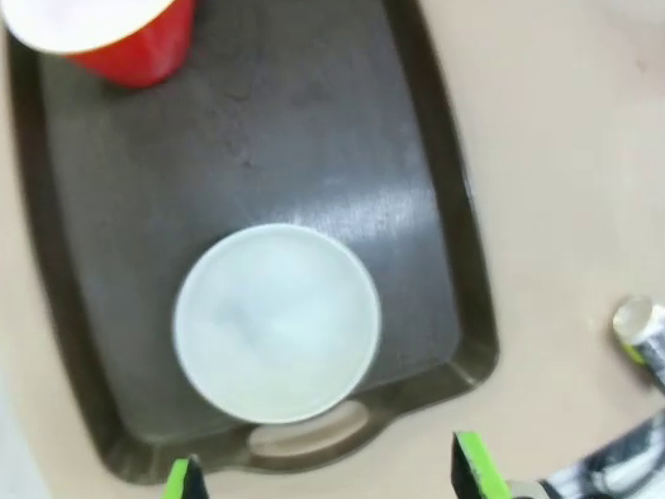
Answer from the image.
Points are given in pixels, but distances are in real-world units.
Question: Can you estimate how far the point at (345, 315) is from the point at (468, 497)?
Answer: 0.179 m

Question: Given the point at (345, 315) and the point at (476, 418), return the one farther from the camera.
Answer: the point at (476, 418)

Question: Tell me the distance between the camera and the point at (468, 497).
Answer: 0.107 m

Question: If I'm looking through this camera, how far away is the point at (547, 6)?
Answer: 0.340 m

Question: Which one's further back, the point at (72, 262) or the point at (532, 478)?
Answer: the point at (532, 478)

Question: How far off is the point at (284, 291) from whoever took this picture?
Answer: 0.294 m

